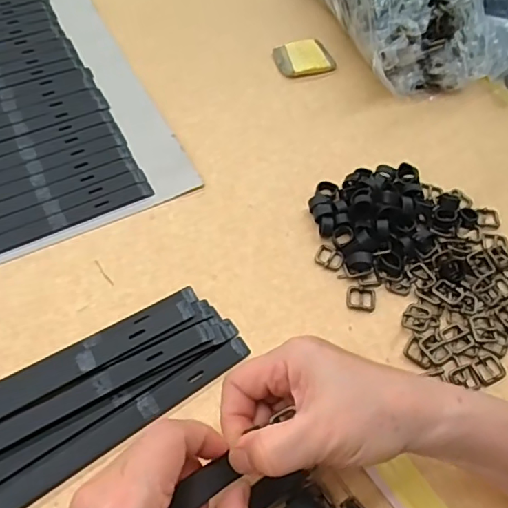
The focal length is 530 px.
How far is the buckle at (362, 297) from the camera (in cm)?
40.7
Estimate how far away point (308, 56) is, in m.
0.546
